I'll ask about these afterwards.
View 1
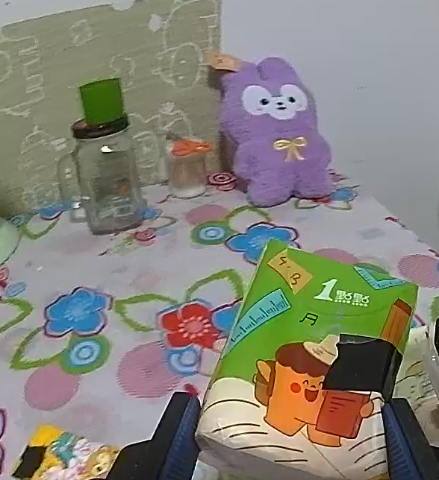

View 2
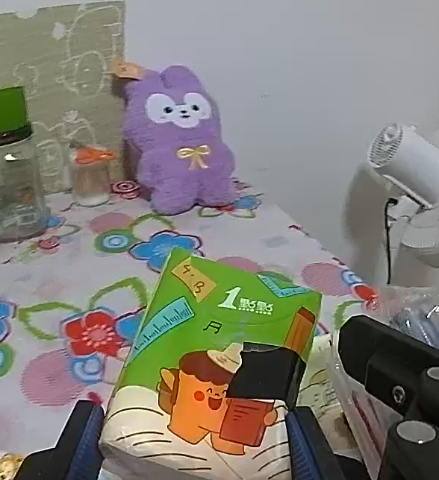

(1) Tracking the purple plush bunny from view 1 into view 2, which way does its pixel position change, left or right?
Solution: left
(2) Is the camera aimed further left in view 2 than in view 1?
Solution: no
